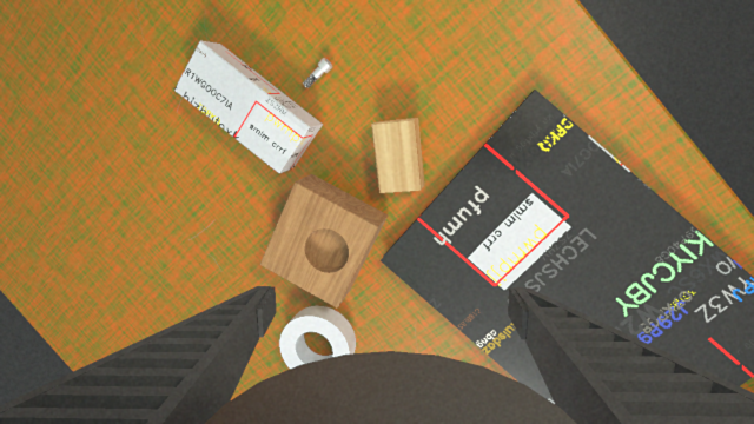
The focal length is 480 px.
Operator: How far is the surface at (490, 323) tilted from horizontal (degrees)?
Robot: 0
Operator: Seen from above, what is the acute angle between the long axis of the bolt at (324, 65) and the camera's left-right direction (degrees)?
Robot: 42
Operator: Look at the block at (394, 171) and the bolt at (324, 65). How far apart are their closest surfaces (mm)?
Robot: 49
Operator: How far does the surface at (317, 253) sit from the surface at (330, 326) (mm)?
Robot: 60
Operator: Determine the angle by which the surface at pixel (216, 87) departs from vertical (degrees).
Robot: 90
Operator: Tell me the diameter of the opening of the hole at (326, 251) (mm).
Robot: 33
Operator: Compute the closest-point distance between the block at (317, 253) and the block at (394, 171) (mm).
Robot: 18
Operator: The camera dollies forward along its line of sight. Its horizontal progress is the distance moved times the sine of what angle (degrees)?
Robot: 19
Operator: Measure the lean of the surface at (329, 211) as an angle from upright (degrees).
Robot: 90
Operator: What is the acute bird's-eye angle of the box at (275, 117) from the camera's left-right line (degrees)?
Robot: 36
